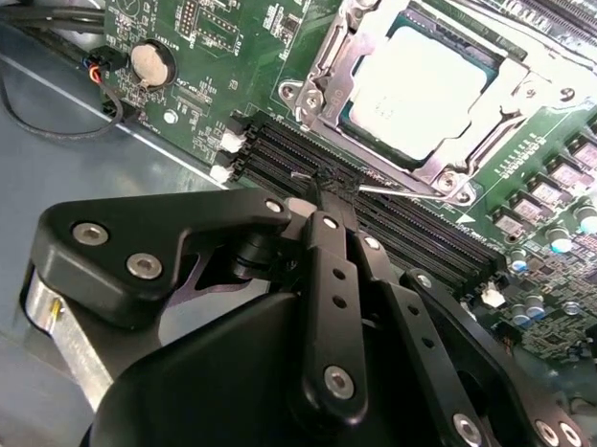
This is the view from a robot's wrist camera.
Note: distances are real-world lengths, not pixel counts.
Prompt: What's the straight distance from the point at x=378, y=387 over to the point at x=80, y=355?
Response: approx 6 centimetres

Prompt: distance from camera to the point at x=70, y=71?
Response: The point at x=70, y=71 sits about 22 centimetres away.

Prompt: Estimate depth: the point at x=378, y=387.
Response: It's roughly 7 centimetres from the lens.

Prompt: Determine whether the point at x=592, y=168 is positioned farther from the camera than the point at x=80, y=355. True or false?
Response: true

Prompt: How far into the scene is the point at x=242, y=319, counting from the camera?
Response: It's 8 centimetres away.

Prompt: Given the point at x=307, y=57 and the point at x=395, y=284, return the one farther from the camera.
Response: The point at x=307, y=57, it's more distant.

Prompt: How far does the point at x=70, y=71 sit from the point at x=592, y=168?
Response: I get 27 centimetres.

